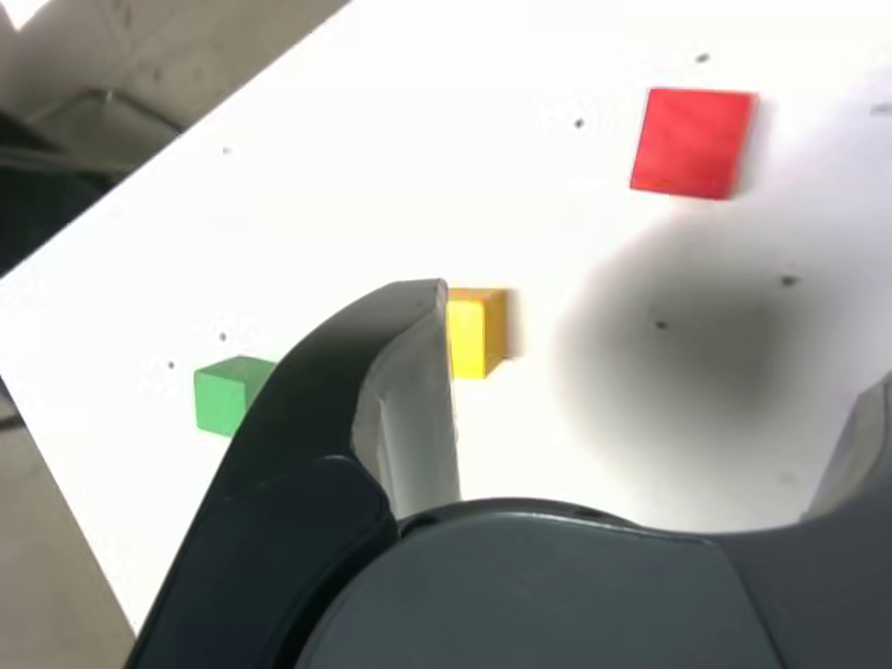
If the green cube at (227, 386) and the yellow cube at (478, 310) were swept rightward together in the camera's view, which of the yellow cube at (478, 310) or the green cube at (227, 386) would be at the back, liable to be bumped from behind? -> The green cube.
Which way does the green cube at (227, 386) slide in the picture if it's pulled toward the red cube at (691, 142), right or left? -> Right.
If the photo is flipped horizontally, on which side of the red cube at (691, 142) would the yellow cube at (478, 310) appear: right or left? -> Right.
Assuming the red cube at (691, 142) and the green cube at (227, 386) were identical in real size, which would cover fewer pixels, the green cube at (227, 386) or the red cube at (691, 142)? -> The green cube.
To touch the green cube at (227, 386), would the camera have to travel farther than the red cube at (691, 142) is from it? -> Yes.
